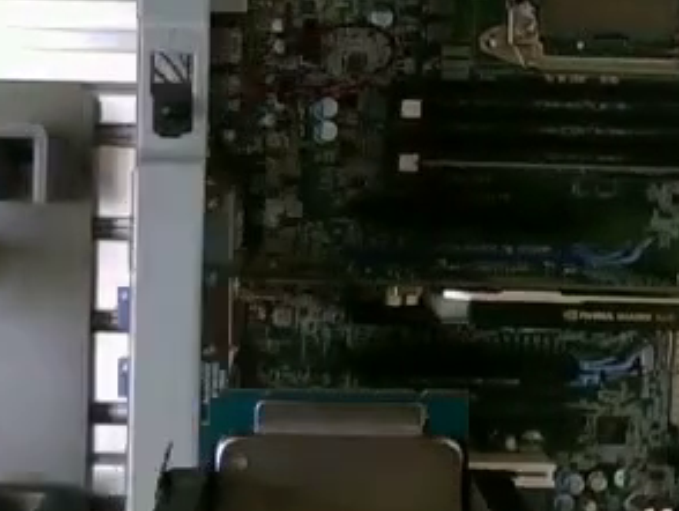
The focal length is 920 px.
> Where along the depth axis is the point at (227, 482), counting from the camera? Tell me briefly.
Somewhere near 6.2 in.
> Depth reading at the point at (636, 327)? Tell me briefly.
Somewhere near 12.1 in.
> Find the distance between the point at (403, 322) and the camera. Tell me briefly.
Looks like 14.5 in.
